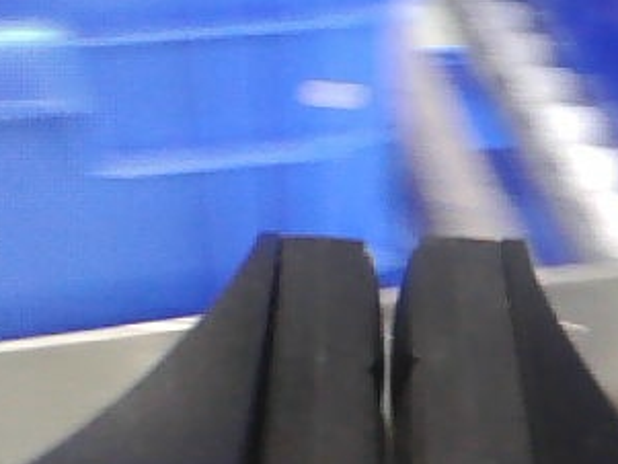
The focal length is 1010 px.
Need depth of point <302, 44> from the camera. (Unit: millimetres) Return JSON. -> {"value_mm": 308}
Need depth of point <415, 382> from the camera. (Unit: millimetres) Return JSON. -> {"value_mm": 94}
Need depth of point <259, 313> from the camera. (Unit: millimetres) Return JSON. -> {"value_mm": 104}
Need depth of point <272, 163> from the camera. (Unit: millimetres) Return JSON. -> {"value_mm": 337}
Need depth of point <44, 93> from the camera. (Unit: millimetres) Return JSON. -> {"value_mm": 302}
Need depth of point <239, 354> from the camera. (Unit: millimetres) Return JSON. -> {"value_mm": 97}
